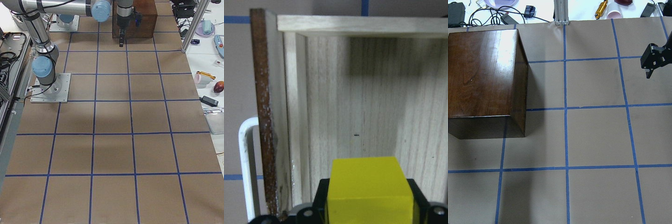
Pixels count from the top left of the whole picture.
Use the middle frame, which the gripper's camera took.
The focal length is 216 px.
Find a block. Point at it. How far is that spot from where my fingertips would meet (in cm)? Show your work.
Where the fingertips would meet: at (366, 190), depth ≈ 16.0 cm
Block: at (370, 193), depth ≈ 12.8 cm
Forward = object depth - fingertip depth = 12.8 - 16.0 = -3.2 cm
Right of the fingertips ≈ 0.0 cm
Down from the fingertips ≈ -1.0 cm
Distance = √(forward² + right² + down²) = √((-3.2)² + 0.0² + (-1.0)²) = 3.4 cm
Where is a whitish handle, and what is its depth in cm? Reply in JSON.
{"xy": [245, 168], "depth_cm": 19.0}
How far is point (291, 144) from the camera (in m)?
0.18
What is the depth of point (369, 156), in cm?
23.5
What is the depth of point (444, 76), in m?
0.21
